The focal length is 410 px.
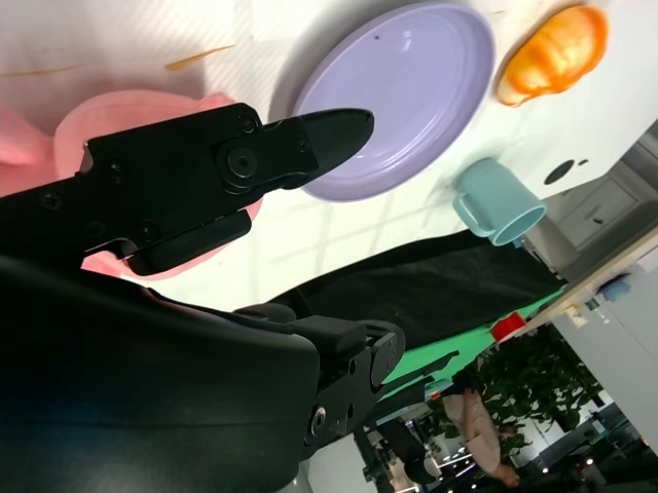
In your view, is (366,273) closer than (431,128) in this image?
No

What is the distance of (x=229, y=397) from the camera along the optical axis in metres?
0.069

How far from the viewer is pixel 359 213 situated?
0.498 meters

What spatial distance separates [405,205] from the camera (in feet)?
1.771

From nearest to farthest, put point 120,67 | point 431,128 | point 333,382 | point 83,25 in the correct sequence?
1. point 333,382
2. point 83,25
3. point 120,67
4. point 431,128

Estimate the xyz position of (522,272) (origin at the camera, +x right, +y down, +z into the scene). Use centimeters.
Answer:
(52.6, 6.4, 111.1)

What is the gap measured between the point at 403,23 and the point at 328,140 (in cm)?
23.9

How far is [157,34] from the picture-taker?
0.747 ft

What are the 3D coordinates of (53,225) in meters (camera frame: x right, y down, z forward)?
(-0.045, -0.004, 0.065)

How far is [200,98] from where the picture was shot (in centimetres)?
27.2

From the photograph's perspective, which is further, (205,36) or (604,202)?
(604,202)

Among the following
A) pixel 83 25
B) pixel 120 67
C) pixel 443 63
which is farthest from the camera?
pixel 443 63

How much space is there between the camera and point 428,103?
1.250ft

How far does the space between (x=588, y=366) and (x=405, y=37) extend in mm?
2597

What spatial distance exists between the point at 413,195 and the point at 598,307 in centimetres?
214.8

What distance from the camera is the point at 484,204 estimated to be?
0.507m

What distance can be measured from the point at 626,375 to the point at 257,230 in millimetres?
2460

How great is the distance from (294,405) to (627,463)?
16.831 feet

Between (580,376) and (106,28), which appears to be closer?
(106,28)

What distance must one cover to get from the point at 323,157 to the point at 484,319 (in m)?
1.002

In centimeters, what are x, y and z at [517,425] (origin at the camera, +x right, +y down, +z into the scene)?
(193.0, 183.4, 417.3)

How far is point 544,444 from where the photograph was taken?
167.61 inches

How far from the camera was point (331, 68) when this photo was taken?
28.5 cm
